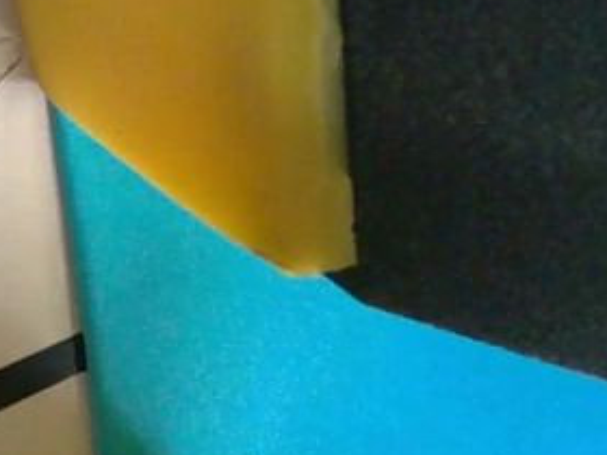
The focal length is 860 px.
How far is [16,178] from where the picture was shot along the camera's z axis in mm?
78

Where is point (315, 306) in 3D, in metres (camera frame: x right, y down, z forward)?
(0.001, 0.009, 0.104)

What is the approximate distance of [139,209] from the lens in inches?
3.42

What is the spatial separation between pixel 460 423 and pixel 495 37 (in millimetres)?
85

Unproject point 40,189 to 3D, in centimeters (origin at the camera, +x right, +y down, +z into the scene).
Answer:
(-2.5, -0.4, 8.0)

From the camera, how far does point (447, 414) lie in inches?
4.80

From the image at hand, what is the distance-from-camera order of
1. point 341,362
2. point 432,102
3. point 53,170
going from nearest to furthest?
point 432,102
point 53,170
point 341,362

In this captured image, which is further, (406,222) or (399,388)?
(399,388)

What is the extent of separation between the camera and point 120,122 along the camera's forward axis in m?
0.07

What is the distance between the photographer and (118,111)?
0.220 feet

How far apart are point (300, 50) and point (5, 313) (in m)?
0.04

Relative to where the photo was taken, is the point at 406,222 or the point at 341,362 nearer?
the point at 406,222

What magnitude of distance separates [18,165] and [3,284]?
11mm

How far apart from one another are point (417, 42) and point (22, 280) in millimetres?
47

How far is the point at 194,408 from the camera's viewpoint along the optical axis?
0.09m

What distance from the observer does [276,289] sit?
99 mm

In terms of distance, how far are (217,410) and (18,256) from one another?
2.9cm

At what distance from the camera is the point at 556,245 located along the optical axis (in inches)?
2.08

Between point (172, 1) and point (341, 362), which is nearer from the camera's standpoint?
point (172, 1)

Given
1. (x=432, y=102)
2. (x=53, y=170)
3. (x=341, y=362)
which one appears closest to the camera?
(x=432, y=102)

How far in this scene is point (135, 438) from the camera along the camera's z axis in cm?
8.9

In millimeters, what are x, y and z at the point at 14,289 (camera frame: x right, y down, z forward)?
(-28, 6, 79)
